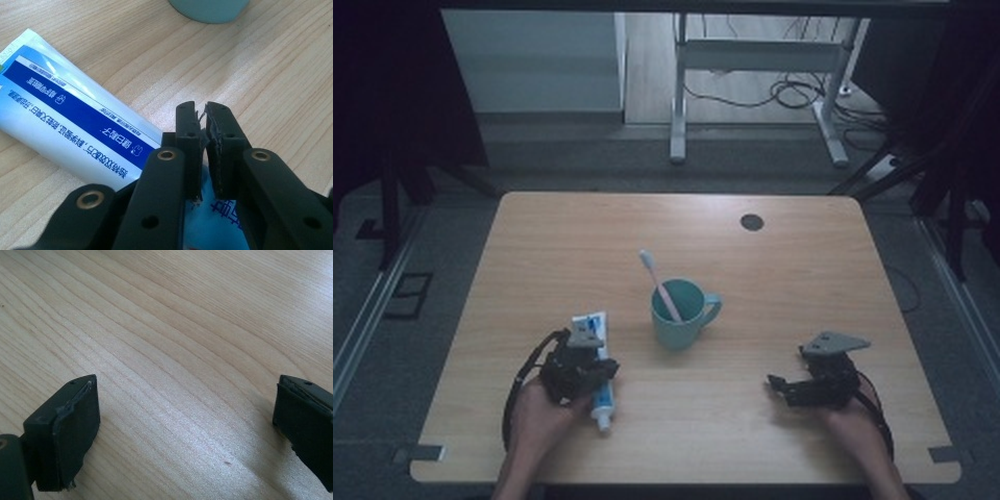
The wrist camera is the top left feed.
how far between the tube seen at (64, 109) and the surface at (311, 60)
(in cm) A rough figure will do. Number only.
17
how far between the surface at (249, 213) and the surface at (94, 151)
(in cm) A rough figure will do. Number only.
7
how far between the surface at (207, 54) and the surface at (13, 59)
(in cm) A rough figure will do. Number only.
11
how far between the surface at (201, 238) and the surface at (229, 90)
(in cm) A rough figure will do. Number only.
9
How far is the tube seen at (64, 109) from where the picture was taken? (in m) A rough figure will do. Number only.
0.11
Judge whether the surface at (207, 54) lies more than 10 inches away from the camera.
No
